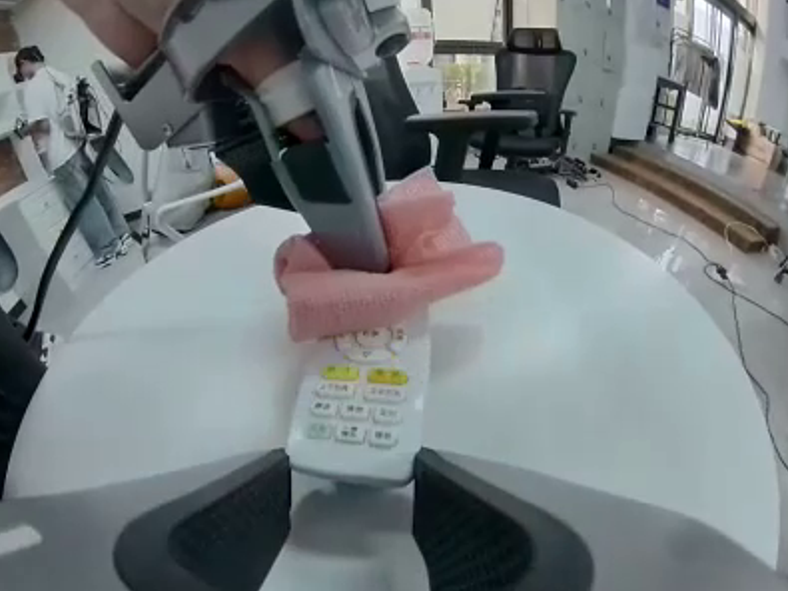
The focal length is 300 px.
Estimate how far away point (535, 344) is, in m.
0.161
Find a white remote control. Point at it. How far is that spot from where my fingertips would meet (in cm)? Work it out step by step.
Where the fingertips would meet: pixel (339, 445), depth ≈ 10.7 cm
White remote control: pixel (362, 398), depth ≈ 11.1 cm
Ahead = object depth − fingertip depth = 11.1 − 10.7 = 0.4 cm
Right of the fingertips ≈ 0.9 cm
Down from the fingertips ≈ -1.7 cm
Distance = √(ahead² + right² + down²) = √(0.4² + 0.9² + (-1.7)²) = 2.0 cm
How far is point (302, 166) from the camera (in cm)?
11.1
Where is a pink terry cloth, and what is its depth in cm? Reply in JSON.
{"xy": [435, 260], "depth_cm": 13.7}
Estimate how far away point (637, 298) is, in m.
0.171
